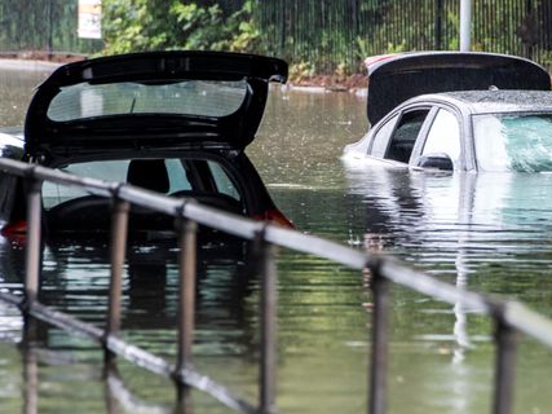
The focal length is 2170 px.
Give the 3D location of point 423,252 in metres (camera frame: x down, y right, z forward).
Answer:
(0.29, 0.92, 13.54)

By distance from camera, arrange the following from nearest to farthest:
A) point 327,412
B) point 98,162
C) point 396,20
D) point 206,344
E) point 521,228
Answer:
point 327,412 → point 206,344 → point 98,162 → point 521,228 → point 396,20

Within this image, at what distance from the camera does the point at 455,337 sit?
9914mm

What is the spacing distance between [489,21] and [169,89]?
27.6 metres

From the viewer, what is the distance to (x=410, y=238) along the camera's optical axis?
47.2ft

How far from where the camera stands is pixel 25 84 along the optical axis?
41.3 metres

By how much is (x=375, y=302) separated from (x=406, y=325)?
157 inches

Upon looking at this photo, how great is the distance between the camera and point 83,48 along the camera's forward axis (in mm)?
50943

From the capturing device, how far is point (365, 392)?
8.48 metres

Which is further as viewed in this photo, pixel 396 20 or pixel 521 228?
pixel 396 20

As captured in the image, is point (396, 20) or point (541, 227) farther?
point (396, 20)

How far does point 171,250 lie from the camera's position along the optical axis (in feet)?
42.2

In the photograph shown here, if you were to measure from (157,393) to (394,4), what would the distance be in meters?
34.2

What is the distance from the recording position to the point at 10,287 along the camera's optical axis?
11477 millimetres

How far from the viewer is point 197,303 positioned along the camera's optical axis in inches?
435

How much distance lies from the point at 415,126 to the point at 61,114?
7.02 m

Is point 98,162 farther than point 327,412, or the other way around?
point 98,162

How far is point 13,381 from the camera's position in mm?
8705

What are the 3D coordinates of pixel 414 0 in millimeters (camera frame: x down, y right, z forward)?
(-3963, 2657, 41594)

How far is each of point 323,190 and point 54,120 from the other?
23.3ft

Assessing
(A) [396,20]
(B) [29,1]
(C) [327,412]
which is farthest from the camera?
(B) [29,1]

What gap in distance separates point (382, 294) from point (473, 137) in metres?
10.7

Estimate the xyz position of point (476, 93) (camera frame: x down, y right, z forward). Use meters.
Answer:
(-0.92, 1.63, 17.56)
